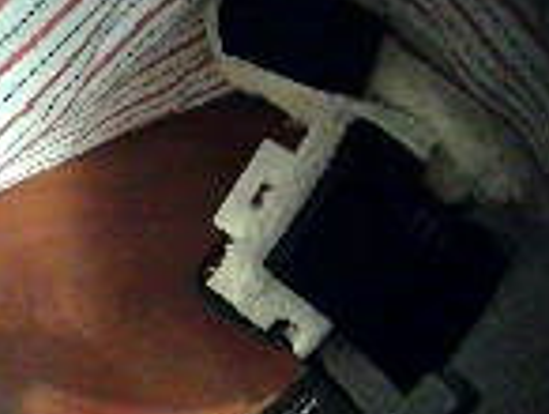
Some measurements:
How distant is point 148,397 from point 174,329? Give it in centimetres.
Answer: Roughly 4.2 cm in a straight line.
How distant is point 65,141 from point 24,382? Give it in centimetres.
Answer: Roughly 12.9 cm in a straight line.
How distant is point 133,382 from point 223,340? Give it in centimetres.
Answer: Roughly 4.7 cm in a straight line.
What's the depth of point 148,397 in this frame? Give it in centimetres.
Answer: Somewhere near 9.8 cm.
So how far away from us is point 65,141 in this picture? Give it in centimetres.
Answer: I'd estimate 7.2 cm.
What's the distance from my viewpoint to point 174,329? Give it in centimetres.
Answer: Point 174,329 sits about 9.2 cm away.
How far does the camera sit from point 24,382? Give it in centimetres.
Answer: Roughly 8.6 cm.
